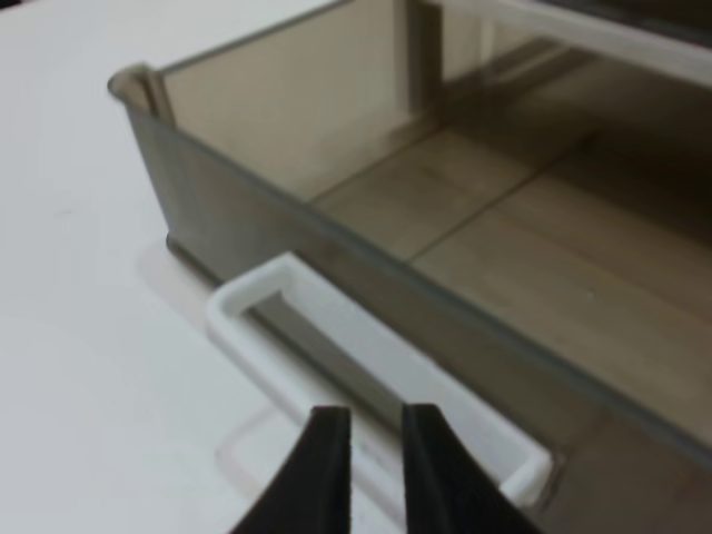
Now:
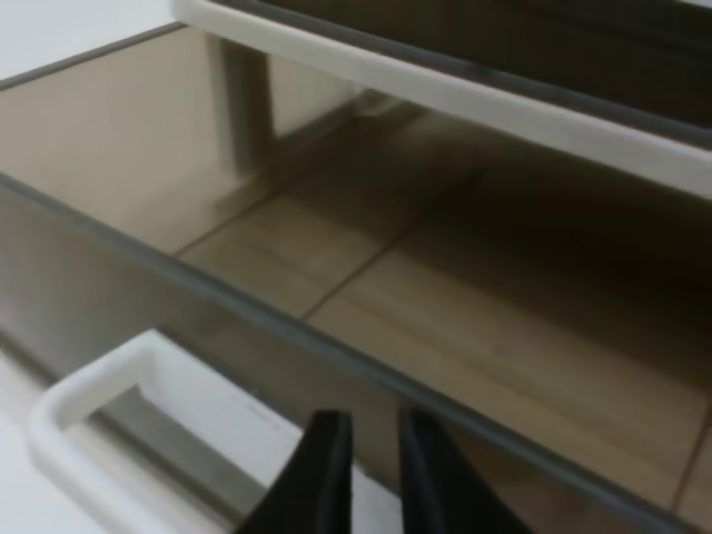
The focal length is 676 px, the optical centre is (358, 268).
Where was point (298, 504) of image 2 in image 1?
on the gripper
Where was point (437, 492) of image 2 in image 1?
on the gripper
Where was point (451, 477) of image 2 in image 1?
on the gripper
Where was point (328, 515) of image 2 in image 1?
on the gripper
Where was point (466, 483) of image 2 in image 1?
on the gripper
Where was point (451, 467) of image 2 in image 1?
on the gripper
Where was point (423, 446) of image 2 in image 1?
on the gripper
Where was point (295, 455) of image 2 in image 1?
on the gripper
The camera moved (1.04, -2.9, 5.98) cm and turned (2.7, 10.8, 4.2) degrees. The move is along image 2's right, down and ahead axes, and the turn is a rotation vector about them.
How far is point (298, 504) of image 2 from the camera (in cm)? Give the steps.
Same point in image 1: it moves with the camera, so can't triangulate
Depth by eye: about 8.5 cm
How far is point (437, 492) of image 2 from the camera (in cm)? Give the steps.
Same point in image 1: it moves with the camera, so can't triangulate
Depth by eye: about 8.7 cm
